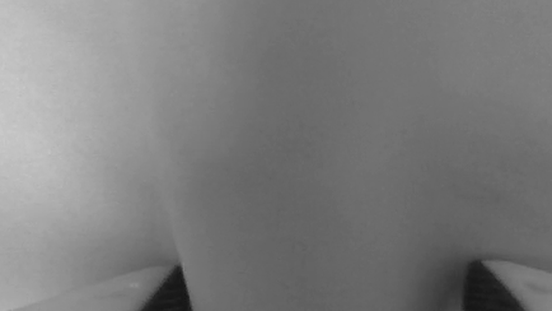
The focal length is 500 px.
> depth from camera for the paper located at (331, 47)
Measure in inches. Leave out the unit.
3.0
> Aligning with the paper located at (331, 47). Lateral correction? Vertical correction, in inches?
0.0 right, 1.8 up
